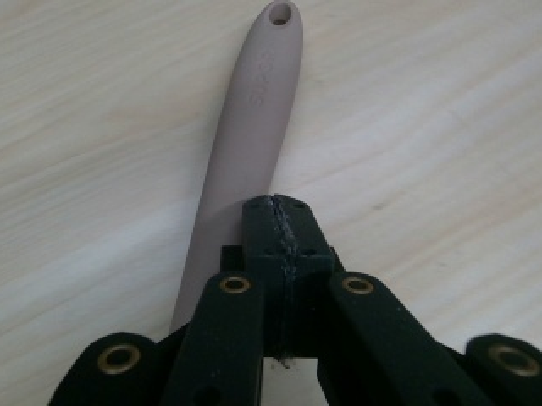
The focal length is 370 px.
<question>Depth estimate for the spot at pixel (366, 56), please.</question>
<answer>Around 152mm.</answer>
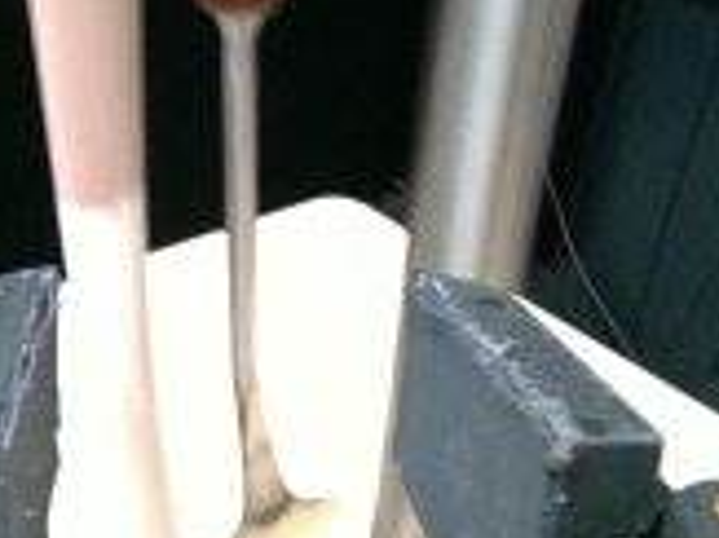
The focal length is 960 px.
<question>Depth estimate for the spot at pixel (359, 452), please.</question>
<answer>Around 491mm.</answer>
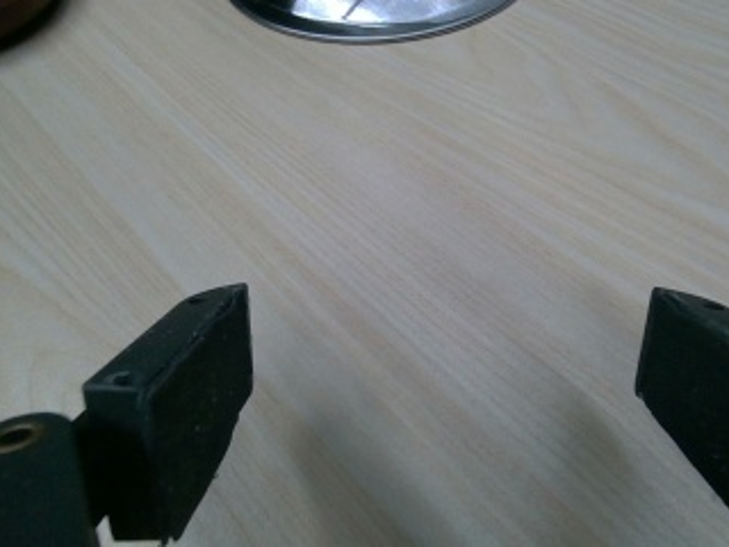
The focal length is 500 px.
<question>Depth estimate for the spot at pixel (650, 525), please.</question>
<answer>Around 98mm.</answer>
